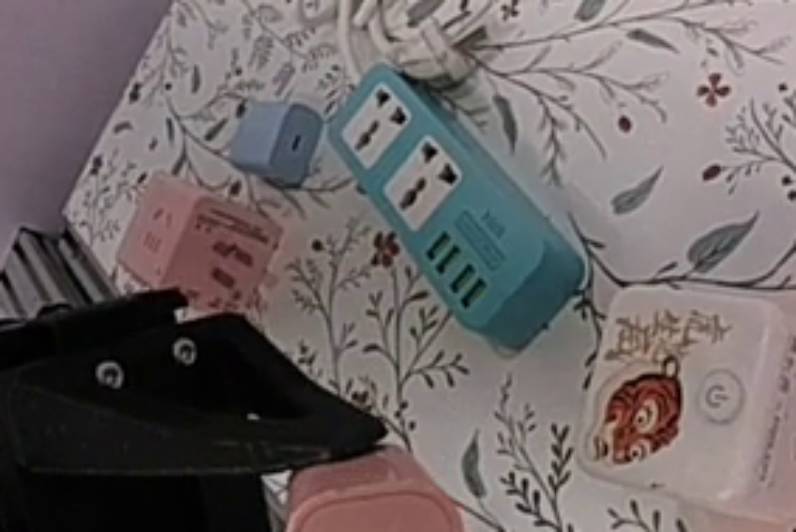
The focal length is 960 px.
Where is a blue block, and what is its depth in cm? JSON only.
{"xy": [277, 136], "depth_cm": 51.2}
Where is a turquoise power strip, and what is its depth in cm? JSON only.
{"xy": [488, 249], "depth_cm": 38.3}
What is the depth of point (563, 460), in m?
0.368
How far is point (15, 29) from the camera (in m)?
0.689
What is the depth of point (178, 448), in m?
0.177
